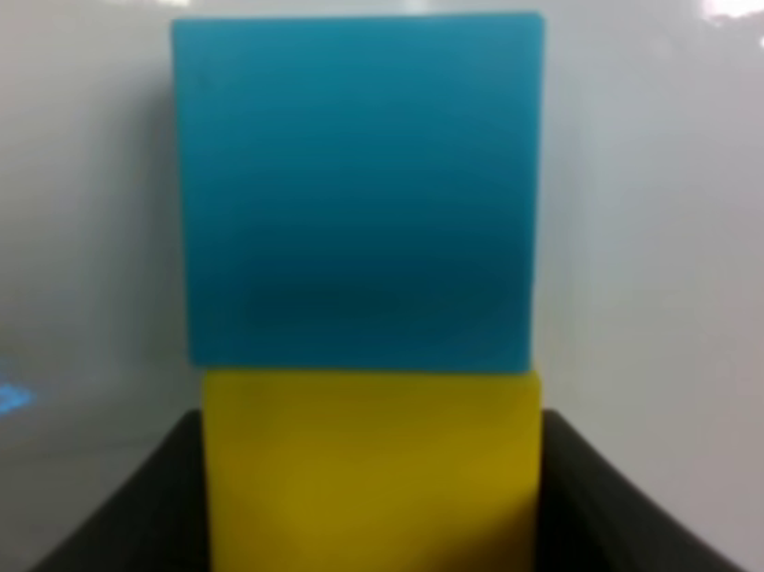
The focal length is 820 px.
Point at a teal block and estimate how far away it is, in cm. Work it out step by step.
Location: (358, 151)
Opposite edges: (183, 193), (535, 193)
Span in the image = 535 − 183 = 352 px
Actual span ≈ 4.0 cm
Distance = focal length × actual span / span in the image = 820 × 4.0 / 352 = 9.3 cm
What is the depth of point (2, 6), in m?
0.13
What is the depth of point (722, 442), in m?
0.14
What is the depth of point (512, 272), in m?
0.09
